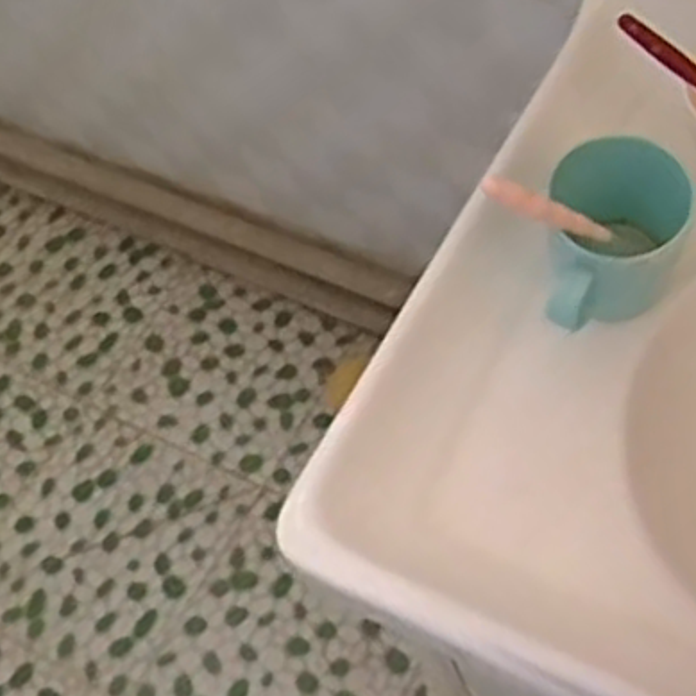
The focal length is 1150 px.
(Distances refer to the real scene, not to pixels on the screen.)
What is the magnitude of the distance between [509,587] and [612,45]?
13.38 inches

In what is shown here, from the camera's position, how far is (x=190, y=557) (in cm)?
155.4

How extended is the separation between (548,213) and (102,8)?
81.5 cm

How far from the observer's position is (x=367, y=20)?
1006 millimetres

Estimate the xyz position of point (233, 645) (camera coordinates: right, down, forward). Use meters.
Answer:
(-0.132, 0.356, 1.480)

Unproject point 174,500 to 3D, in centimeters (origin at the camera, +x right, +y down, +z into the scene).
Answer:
(-22.3, 19.6, 160.0)

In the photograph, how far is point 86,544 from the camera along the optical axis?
5.259ft

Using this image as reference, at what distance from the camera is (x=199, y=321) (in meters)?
1.719

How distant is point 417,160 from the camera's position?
117.4 centimetres

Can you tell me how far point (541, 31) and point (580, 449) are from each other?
38.3 centimetres

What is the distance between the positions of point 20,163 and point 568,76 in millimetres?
1206

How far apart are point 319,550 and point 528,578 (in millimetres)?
118

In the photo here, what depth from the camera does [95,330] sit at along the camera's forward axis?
5.754 feet

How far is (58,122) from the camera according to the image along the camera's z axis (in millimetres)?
1633

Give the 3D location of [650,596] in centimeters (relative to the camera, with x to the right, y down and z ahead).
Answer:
(16.7, 13.6, 63.3)

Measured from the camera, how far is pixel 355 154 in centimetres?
125.1

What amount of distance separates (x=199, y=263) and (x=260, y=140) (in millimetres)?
422

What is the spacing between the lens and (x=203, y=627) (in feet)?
4.930
